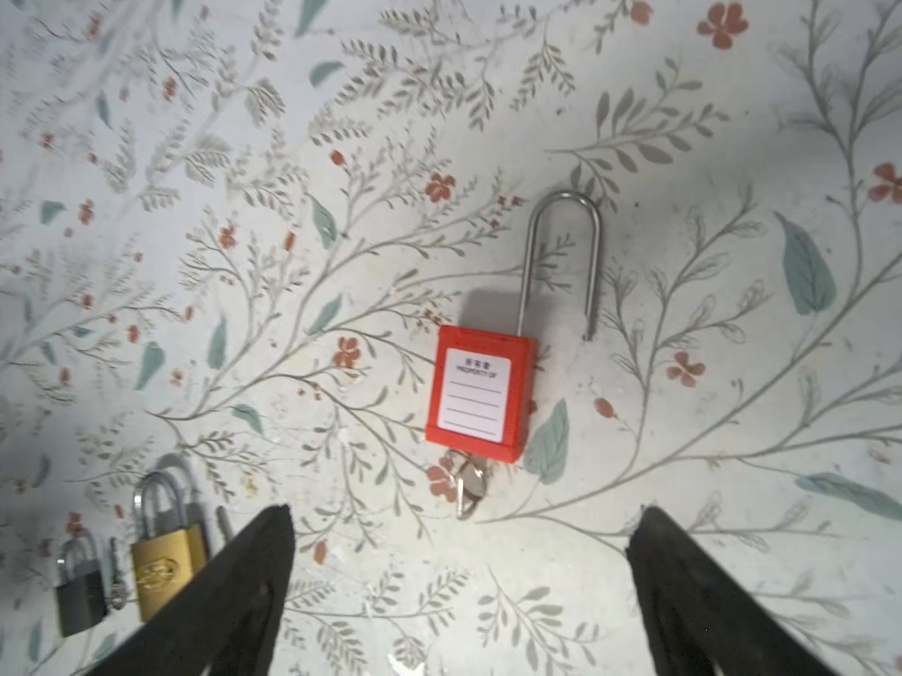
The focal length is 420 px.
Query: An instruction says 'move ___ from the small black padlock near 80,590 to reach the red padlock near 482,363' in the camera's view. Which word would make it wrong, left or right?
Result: left
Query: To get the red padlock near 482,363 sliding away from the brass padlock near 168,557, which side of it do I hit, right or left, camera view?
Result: left
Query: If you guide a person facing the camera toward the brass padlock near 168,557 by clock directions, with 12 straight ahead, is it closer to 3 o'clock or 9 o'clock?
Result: 3 o'clock
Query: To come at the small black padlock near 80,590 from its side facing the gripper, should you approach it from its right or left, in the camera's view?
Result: right
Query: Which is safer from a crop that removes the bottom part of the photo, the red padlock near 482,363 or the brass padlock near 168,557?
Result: the red padlock
